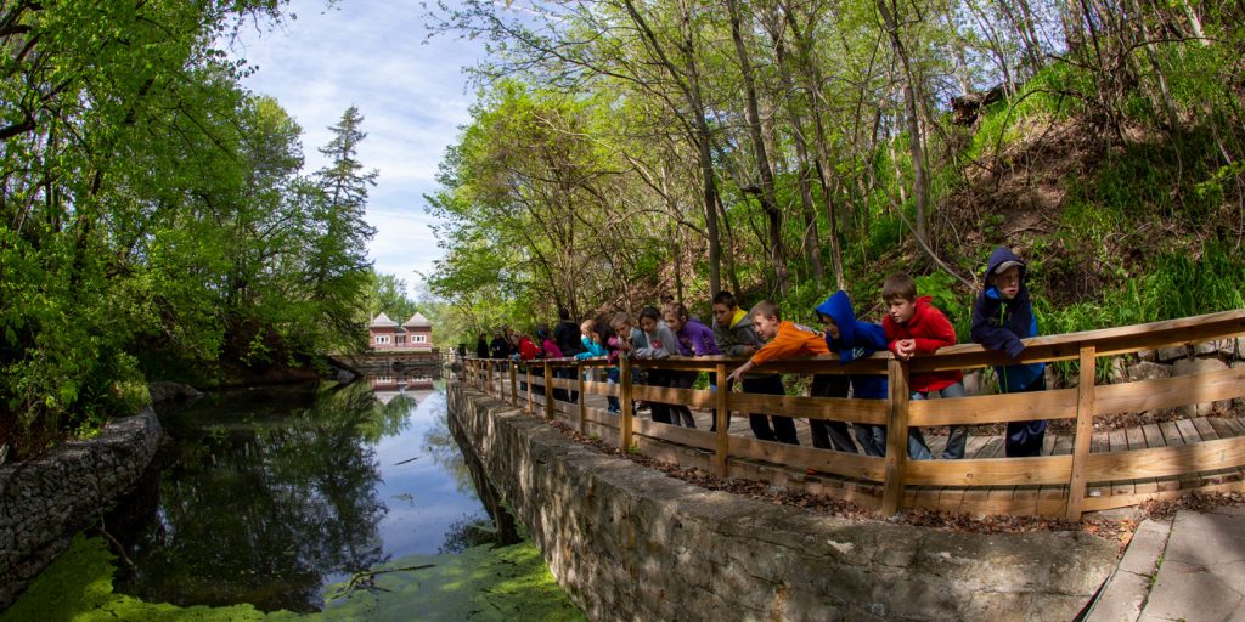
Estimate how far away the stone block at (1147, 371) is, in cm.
546.1
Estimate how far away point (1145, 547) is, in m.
2.365
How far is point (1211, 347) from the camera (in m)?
5.090
